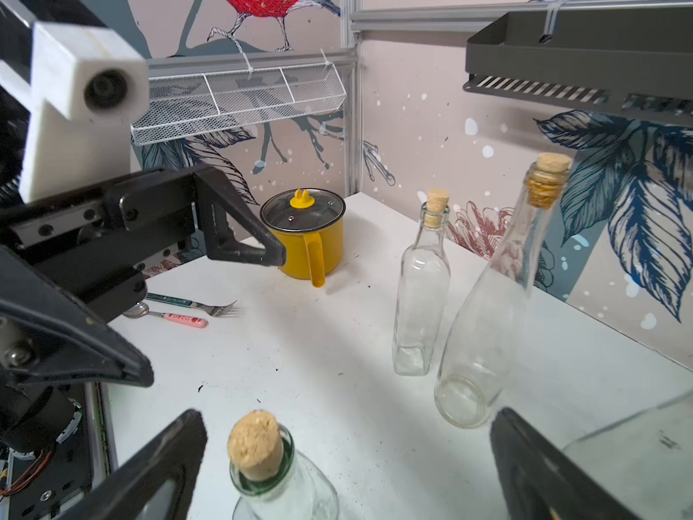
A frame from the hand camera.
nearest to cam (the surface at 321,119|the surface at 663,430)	surface at 663,430
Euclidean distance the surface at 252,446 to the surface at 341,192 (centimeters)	88.2
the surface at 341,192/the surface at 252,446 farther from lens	surface at 341,192
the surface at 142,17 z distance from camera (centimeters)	50.3
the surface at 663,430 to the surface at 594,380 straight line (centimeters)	33.0
